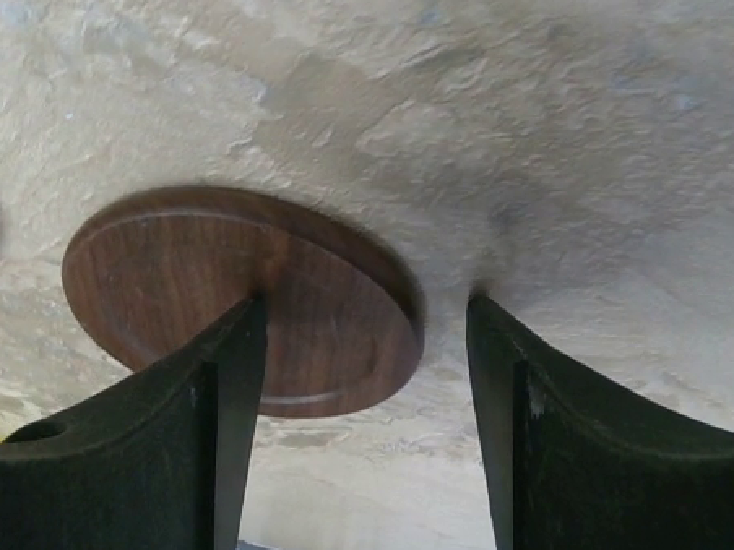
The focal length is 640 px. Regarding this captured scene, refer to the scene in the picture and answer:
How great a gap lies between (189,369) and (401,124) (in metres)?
0.054

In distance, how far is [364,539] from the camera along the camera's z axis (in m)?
0.306

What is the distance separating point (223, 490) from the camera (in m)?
0.107

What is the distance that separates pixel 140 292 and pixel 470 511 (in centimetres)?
16.7

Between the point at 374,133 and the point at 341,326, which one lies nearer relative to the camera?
the point at 374,133

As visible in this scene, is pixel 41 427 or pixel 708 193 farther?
pixel 708 193

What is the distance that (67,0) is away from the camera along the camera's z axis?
100mm

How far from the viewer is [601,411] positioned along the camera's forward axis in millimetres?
81

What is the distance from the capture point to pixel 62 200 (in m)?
0.140

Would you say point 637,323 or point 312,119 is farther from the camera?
point 637,323

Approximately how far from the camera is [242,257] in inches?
5.48

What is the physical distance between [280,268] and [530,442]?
7.0 cm

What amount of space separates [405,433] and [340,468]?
43 millimetres

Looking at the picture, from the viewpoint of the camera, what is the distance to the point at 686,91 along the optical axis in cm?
9.8

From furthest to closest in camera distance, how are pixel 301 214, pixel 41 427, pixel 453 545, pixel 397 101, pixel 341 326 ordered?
pixel 453 545, pixel 341 326, pixel 301 214, pixel 397 101, pixel 41 427

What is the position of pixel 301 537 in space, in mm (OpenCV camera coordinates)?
(-32, 128, 318)

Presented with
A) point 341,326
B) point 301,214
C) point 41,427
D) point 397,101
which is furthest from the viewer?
point 341,326

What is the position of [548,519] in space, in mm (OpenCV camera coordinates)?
(23, 31, 82)

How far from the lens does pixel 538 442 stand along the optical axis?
0.280ft

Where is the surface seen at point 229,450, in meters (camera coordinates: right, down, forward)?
(-0.023, 0.030, 0.111)

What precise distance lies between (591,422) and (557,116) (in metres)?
0.053

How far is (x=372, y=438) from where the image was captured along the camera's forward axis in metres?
0.216

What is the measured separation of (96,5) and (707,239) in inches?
4.64
